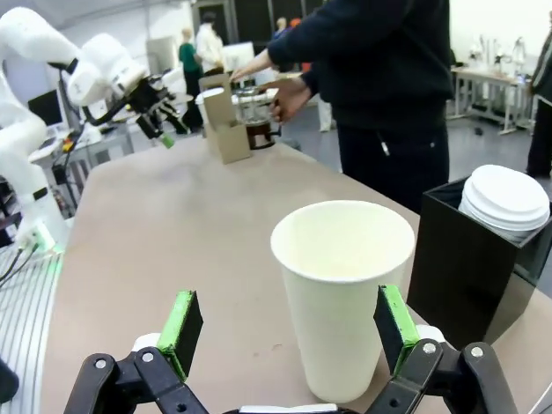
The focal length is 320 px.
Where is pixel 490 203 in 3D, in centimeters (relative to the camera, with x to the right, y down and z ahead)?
(18.2, -0.4, 22.9)

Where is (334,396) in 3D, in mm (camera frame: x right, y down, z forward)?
(50, 160, 236)

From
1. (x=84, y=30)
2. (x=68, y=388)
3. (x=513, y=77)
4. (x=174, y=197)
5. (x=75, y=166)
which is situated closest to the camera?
(x=68, y=388)

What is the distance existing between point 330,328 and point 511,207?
0.18 m

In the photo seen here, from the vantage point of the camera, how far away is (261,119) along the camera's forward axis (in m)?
0.88

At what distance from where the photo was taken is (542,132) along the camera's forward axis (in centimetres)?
238.3

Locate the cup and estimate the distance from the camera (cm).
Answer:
(346, 295), 16.5 cm

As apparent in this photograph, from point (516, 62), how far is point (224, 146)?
547.8 centimetres

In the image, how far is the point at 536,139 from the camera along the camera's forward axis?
248.9 centimetres

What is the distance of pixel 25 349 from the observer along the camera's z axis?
48.1 cm

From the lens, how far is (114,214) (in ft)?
2.14

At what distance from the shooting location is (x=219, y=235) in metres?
0.52

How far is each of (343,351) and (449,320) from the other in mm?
152

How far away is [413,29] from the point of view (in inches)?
20.49

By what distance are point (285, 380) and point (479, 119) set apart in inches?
223.30

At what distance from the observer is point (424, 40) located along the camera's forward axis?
531 millimetres

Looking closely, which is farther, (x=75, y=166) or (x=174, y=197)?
(x=75, y=166)

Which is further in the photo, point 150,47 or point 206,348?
point 150,47

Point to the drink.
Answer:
[253,116]
